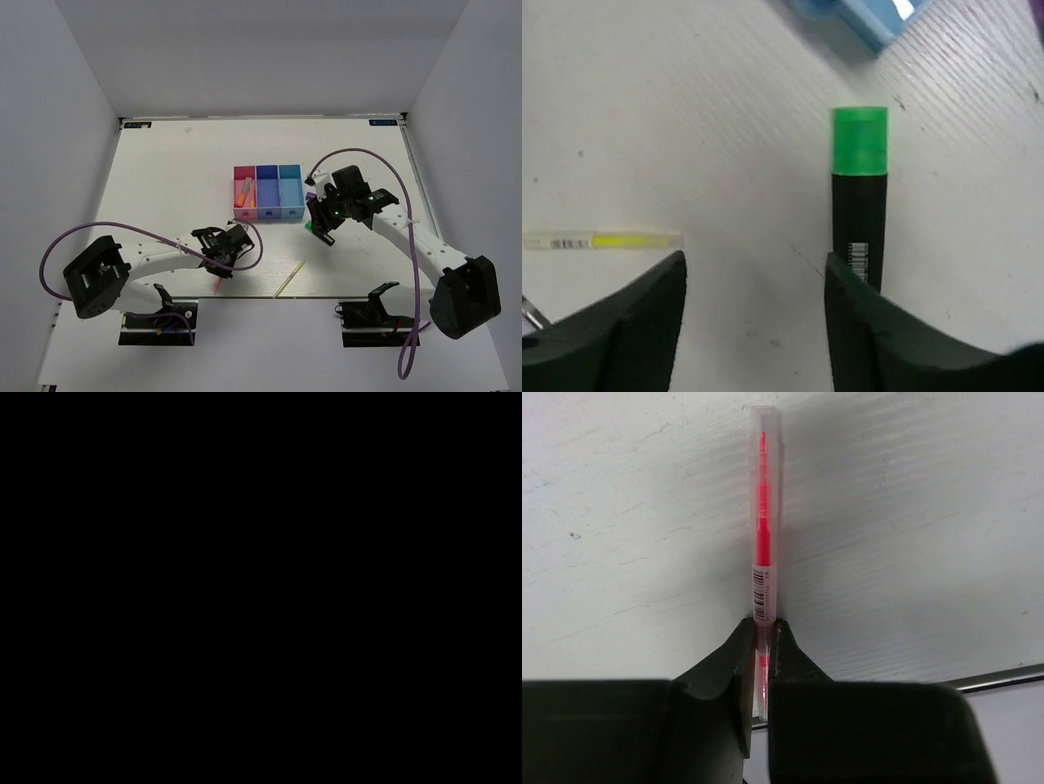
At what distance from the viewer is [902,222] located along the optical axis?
0.785 feet

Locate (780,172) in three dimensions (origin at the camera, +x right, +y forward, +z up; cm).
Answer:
(-0.1, 24.3, 1.2)

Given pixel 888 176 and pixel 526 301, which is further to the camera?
pixel 526 301

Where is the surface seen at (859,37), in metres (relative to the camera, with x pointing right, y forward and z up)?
(0.037, 0.222, 0.076)

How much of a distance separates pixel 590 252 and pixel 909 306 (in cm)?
19.0

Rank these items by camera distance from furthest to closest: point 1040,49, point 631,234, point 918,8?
1. point 631,234
2. point 1040,49
3. point 918,8

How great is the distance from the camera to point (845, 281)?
0.375 ft

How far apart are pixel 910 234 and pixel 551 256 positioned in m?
0.214

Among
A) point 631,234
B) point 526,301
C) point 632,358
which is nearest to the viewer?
point 632,358

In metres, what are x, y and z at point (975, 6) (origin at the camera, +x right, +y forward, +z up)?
(0.089, 0.212, 0.087)

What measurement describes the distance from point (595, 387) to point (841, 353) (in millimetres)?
54

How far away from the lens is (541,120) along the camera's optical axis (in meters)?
0.258

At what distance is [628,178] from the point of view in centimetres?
25.8

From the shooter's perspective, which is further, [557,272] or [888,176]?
[557,272]

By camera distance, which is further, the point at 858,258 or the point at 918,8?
the point at 858,258

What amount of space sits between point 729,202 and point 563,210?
0.340 feet

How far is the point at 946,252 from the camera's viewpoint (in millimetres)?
239

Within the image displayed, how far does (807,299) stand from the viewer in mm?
257

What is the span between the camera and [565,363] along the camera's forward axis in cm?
6.1

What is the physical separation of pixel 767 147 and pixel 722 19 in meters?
0.067

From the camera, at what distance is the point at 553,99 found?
0.833ft

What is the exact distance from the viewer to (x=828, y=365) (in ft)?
0.866

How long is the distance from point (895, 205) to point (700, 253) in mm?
112
